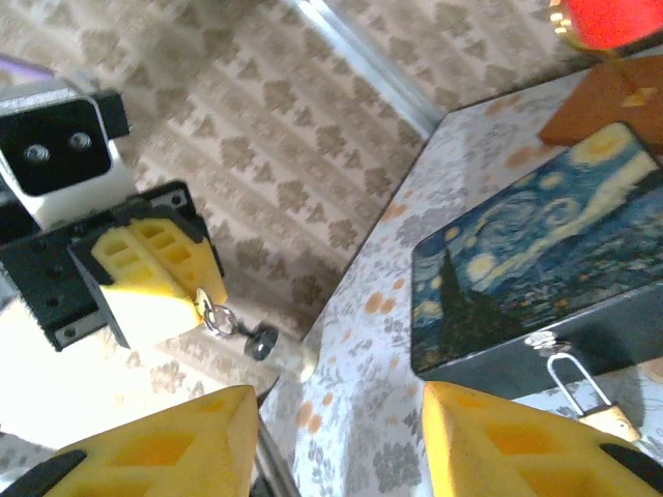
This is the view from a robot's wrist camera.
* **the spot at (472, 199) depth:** 60.6 centimetres
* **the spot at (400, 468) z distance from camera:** 42.7 centimetres
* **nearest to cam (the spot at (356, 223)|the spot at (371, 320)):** the spot at (371, 320)
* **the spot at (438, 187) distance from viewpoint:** 70.2 centimetres
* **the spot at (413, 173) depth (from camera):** 81.3 centimetres
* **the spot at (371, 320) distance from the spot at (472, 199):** 24.0 centimetres
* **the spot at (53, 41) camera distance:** 64.2 centimetres
